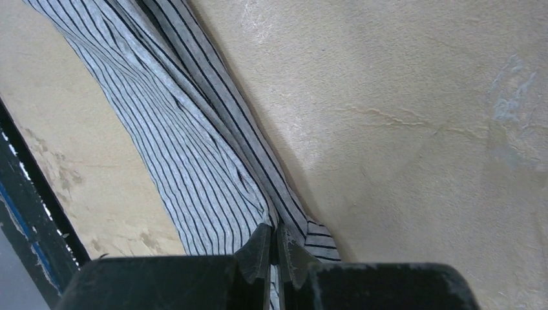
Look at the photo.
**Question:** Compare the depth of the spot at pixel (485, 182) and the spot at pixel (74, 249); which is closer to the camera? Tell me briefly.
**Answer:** The closer one is the spot at pixel (485, 182).

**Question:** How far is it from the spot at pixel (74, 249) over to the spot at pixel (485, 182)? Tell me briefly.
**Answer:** Estimated: 36.4 centimetres.

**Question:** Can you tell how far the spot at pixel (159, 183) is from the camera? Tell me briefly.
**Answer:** About 20.3 centimetres from the camera.

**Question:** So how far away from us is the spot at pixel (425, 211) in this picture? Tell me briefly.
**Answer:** The spot at pixel (425, 211) sits about 13.5 centimetres away.

